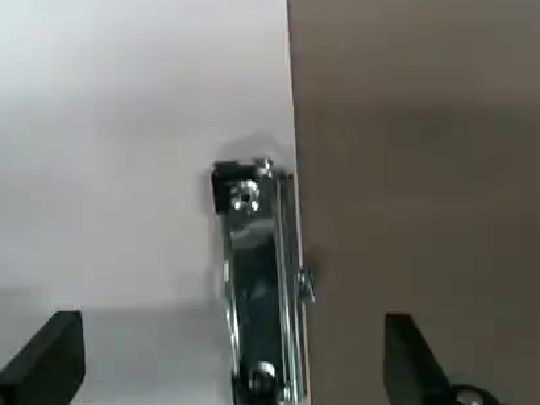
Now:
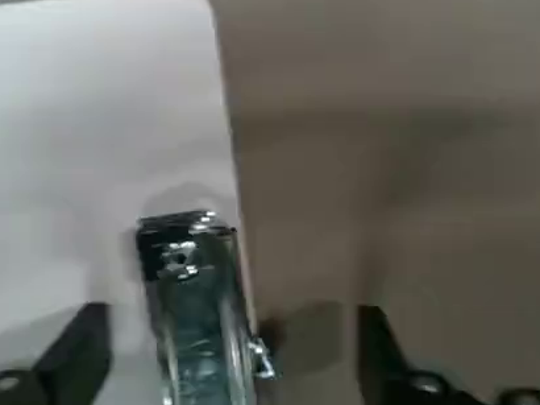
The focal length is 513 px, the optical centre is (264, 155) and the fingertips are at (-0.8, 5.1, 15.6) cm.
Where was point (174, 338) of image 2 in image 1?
[235, 265]
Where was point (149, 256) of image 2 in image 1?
[221, 192]
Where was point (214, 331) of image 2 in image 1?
[269, 258]
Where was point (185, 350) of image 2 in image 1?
[242, 275]
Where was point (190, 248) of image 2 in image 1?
[253, 189]
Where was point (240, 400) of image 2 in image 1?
[285, 318]
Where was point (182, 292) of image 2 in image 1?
[245, 225]
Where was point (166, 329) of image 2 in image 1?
[230, 256]
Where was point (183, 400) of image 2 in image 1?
[239, 316]
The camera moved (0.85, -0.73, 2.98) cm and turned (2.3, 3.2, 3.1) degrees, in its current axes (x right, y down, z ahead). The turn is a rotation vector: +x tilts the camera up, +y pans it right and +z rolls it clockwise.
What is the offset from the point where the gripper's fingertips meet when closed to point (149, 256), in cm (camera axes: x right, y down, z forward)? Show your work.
Match in image 1: (221, 192)
Lens distortion: small
Corrected for the turn = (221, 192) rotated by (-2.3, -3.2, -3.1) degrees = (194, 216)
Disparity in x = 194 - 149 = 45 px
Pixels from centre = 194 - 264 = -70 px
Depth = (focal length · move right - pixels from centre · move ahead) / disparity = (513 · 0.85 - (-70) · 2.98) / 45 = (436.05 - (-208.6)) / 45 = 644.65 / 45 = 14.3 cm
Right of the camera = (x - centre x) · depth / focal length = (149 - 264) · 14.3 / 513 = -3.2 cm
Down from the camera = (y - centre y) · depth / focal length = (256 - 155) · 14.3 / 513 = 2.8 cm
From the fingertips = (right, down, depth) - fingertips = (-3.2, 2.8, 14.3) - (-0.8, 5.1, 15.6) = (-2.4, -2.3, -1.3) cm
Between the fingers? no
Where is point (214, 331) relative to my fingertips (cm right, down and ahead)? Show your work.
Match in image 1: (269, 258)
Lens distortion: small
Corrected for the turn = (269, 258) rotated by (-2.3, -3.2, -3.1) degrees = (246, 280)
Disparity in y = 280 - 331 = -51 px
Pixels from centre = 280 - 155 = 125 px
Depth = (focal length · move down - pixels from centre · move ahead) / disparity = (513 · (-0.73) - 125 · 2.98) / (-51) = (-374.49 - 372.5) / (-51) = -746.99 / (-51) = 14.6 cm
Right of the camera = (x - centre x) · depth / focal length = (214 - 264) · 14.6 / 513 = -1.4 cm
Down from the camera = (y - centre y) · depth / focal length = (331 - 155) · 14.6 / 513 = 5.0 cm
From the fingertips = (right, down, depth) - fingertips = (-1.4, 5.0, 14.6) - (-0.8, 5.1, 15.6) = (-0.6, -0.1, -1.0) cm
Between the fingers? yes
